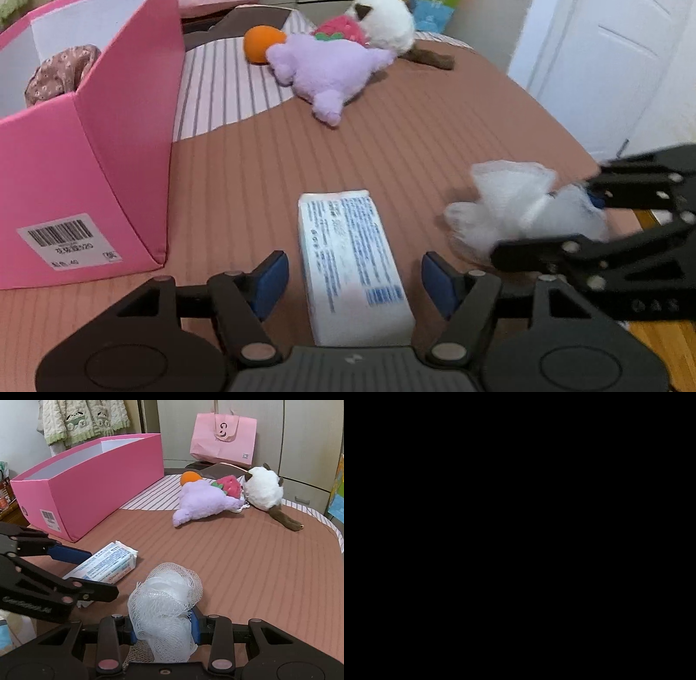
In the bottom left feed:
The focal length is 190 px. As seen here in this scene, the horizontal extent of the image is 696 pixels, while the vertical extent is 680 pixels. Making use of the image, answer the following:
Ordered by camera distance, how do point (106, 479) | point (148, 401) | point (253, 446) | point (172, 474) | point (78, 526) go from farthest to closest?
point (148, 401) > point (253, 446) > point (172, 474) > point (106, 479) > point (78, 526)

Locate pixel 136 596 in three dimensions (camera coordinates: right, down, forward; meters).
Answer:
(-0.023, 0.037, 0.121)

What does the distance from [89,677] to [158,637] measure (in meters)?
0.06

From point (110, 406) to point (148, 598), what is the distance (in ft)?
4.35

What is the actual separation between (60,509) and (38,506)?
0.248 feet

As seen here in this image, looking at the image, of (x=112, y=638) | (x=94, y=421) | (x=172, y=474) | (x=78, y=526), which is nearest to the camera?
(x=112, y=638)

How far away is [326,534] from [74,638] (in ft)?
1.32

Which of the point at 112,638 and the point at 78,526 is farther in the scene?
the point at 78,526

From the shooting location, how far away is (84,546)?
0.27 meters

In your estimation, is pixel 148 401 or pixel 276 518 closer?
pixel 276 518

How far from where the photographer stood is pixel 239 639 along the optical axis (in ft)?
0.27

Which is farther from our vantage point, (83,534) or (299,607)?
(83,534)

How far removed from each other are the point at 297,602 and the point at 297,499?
3.378ft

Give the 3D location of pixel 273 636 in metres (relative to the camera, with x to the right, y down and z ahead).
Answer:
(0.048, 0.042, 0.072)

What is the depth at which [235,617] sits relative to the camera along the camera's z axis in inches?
6.78

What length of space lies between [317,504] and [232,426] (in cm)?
65.9

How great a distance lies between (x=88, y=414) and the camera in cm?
90.6

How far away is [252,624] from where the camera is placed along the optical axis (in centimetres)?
8.2

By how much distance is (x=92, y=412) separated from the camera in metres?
0.93

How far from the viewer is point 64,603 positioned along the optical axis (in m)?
0.11

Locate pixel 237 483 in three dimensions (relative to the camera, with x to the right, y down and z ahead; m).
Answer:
(0.115, -0.104, 0.322)

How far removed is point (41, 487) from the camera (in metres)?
0.22

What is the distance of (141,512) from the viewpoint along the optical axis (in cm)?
33.2
